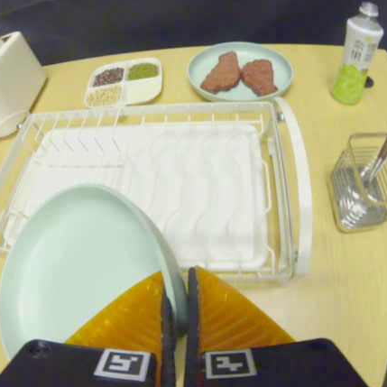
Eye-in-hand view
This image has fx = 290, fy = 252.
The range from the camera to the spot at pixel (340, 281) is 11.8 inches.
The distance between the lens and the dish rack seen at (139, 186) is 15.5 inches.
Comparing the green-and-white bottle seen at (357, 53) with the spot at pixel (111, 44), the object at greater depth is the spot at pixel (111, 44).
